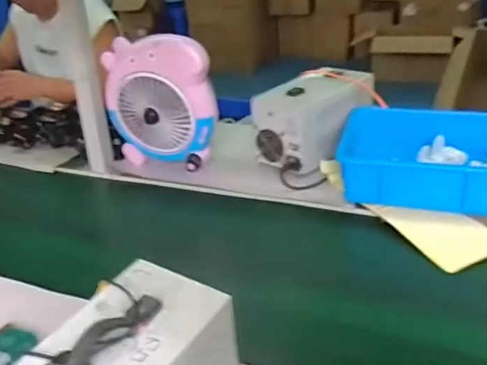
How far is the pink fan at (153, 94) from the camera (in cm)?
104.7
